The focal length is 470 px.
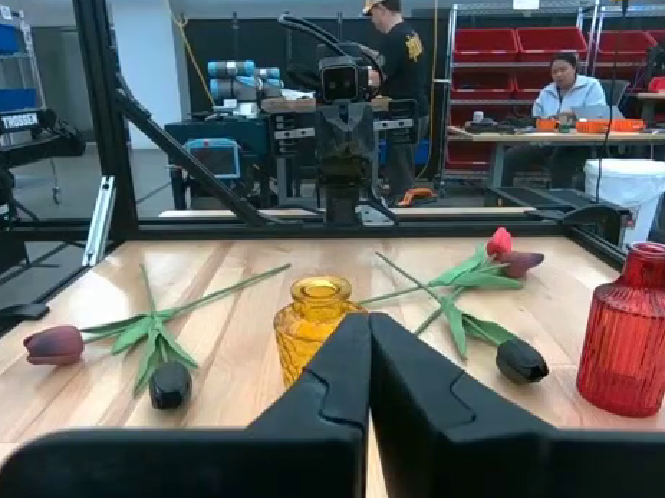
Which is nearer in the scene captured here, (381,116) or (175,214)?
(381,116)

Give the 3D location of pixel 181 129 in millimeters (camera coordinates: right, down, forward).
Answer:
(-883, -698, 2707)

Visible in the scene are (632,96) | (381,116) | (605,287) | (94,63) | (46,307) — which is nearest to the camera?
(605,287)

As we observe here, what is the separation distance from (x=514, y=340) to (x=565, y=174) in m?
3.21

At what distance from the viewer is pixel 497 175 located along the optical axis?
3307mm

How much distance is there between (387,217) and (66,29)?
484.7cm

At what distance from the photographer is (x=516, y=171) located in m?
3.36

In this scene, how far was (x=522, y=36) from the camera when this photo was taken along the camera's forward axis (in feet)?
13.13

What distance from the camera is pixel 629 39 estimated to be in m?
3.92

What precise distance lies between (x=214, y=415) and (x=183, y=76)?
493.5cm

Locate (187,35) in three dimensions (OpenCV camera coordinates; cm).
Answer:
(-139.3, -205.4, 442.8)

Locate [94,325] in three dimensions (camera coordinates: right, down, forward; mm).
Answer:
(-256, 82, 493)

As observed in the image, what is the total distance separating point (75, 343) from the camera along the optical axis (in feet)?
1.38

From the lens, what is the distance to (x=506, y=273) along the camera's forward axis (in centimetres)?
60.1

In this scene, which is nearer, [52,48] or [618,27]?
[618,27]

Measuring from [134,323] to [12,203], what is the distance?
19.50 inches

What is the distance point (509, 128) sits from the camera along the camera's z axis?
317.8 cm

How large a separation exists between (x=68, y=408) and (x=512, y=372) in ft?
1.19

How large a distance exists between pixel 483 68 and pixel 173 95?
9.950 ft

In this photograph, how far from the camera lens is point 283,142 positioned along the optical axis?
63.1 cm

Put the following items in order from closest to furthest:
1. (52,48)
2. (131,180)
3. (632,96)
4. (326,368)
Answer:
1. (326,368)
2. (131,180)
3. (632,96)
4. (52,48)

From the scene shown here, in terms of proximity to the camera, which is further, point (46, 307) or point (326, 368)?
point (46, 307)

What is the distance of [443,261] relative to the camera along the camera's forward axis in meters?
0.66
